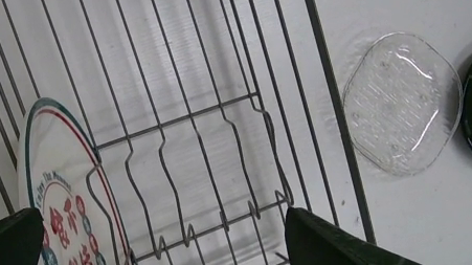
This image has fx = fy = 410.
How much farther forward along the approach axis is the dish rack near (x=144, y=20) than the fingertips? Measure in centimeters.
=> 26.6
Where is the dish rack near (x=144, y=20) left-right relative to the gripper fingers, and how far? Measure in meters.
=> left by 0.023
